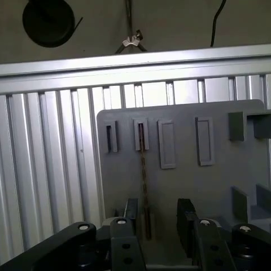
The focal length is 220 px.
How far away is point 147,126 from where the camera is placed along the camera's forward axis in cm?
26.9

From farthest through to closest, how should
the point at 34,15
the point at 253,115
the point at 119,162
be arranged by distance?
the point at 34,15 → the point at 119,162 → the point at 253,115

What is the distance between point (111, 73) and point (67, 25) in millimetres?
917

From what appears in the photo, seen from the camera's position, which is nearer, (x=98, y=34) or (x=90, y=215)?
(x=90, y=215)

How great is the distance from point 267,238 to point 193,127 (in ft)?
0.600

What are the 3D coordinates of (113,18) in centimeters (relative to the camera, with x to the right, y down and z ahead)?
(-10.5, -55.0, 105.5)

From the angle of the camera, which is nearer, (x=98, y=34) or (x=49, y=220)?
(x=49, y=220)

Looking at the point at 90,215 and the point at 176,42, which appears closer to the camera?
the point at 90,215

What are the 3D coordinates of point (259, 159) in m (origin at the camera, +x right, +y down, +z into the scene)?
(0.157, 0.031, 0.276)

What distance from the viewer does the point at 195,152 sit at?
27.2 centimetres

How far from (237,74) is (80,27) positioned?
3.188 feet

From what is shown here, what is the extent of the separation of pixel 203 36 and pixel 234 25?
0.532 feet

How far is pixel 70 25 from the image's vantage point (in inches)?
40.66

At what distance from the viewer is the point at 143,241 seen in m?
0.261

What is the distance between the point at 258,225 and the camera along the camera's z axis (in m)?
0.283

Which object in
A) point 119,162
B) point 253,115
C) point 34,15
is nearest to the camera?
point 253,115

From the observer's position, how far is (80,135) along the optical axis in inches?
11.01

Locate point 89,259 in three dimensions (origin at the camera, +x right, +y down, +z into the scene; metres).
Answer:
(-0.021, 0.056, 0.100)

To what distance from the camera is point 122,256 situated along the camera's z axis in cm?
8.2

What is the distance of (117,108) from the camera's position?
0.907 ft

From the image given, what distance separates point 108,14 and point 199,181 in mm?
1022

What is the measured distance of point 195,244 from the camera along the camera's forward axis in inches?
3.98

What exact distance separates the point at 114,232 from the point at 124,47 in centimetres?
73.7
